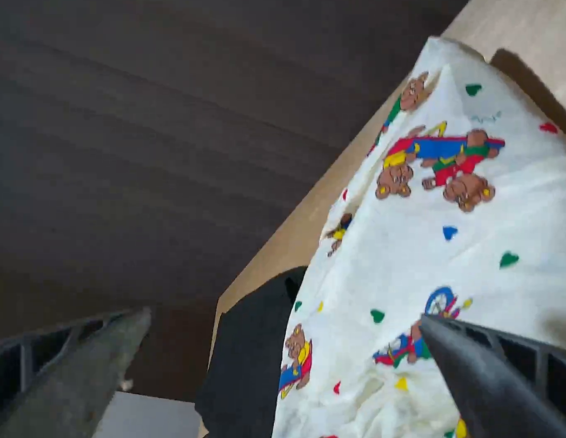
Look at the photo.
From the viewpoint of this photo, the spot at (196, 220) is 157.3 cm away.
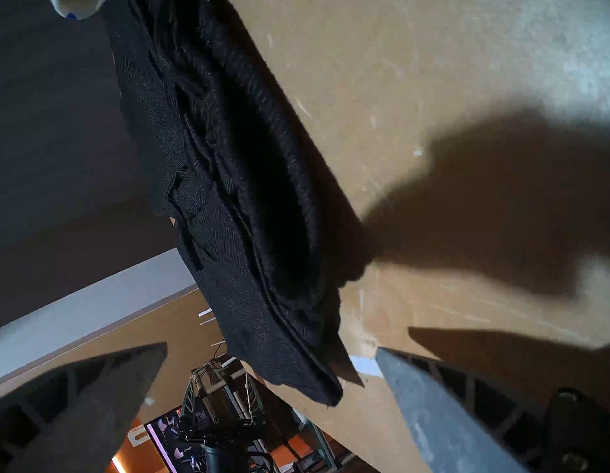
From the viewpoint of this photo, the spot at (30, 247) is 182.7 cm away.
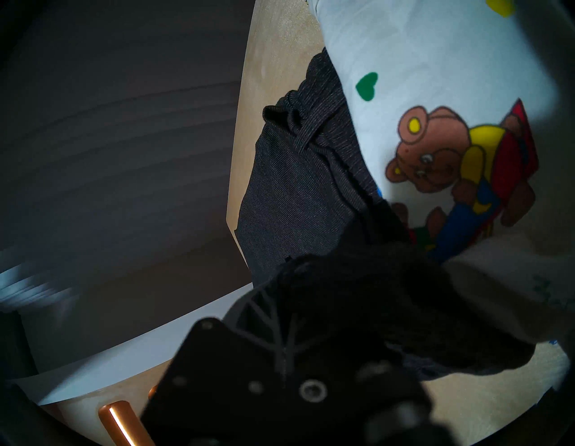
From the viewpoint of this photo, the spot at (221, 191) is 141.7 cm away.
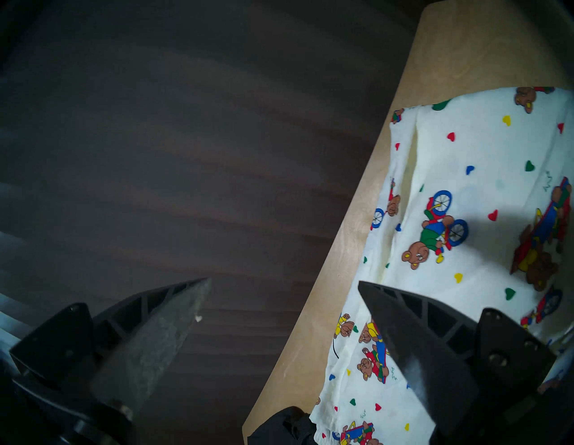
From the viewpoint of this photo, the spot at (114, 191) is 69.7 cm away.
